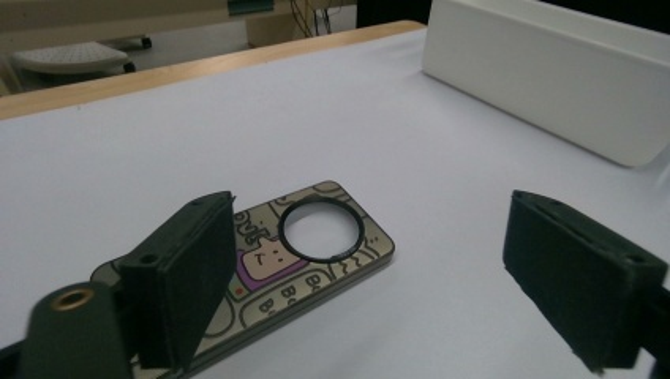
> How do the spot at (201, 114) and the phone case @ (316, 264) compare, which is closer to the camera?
phone case @ (316, 264)
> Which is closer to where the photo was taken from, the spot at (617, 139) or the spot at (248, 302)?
spot at (248, 302)
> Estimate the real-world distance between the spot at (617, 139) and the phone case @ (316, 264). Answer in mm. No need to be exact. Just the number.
306
